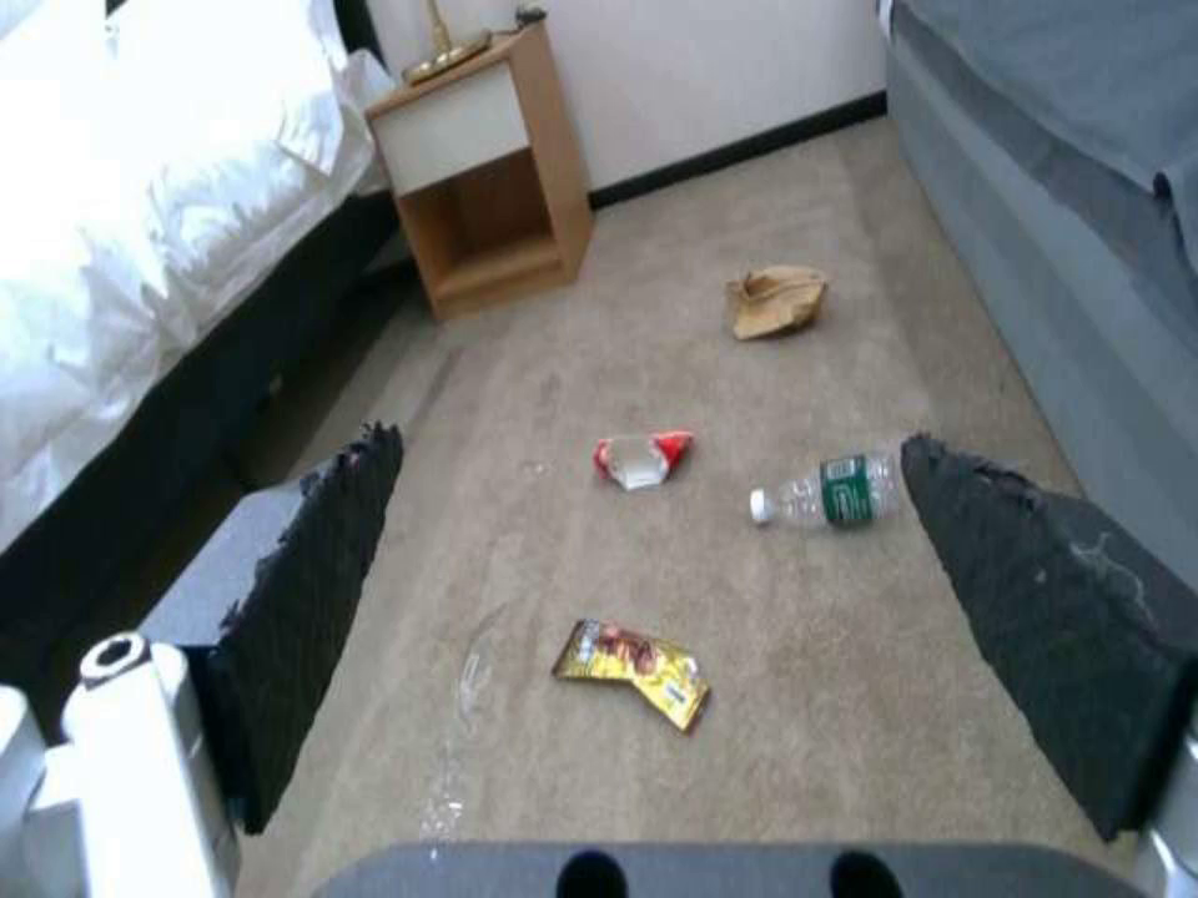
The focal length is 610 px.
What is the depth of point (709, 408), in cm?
103.4
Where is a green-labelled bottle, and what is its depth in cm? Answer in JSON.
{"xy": [831, 489], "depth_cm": 73.8}
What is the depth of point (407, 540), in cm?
106.8
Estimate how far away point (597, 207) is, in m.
1.861
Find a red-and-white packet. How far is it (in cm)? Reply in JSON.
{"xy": [643, 458], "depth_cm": 94.5}
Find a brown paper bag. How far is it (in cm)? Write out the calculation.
Pixel: (774, 302)
Endpoints: (728, 312), (826, 287)
Size in pixels = √((826 − 728)² + (312 − 287)²) = 101 px
Actual size ≈ 17.8 cm
Depth = focal length × actual size ÷ size in pixels = 610 × 17.8 ÷ 101 = 107.5 cm
